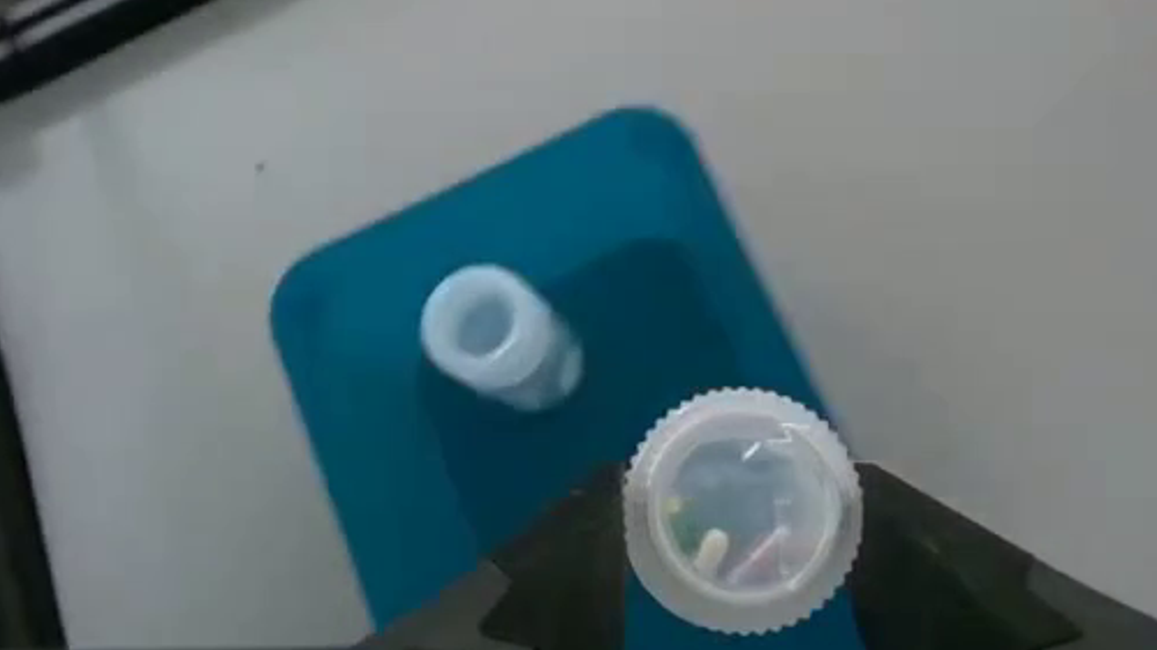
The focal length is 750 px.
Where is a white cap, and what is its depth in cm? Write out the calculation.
Position in the image: (741, 477)
Edges: (741, 389), (741, 632)
Span in the image = 632 - 389 = 243 px
Physical span ≈ 3.1 cm
Distance = focal length * physical span / span in the image = 750 * 3.1 / 243 = 9.6 cm
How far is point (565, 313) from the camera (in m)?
0.27
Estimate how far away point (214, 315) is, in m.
0.28
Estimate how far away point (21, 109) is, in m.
0.30
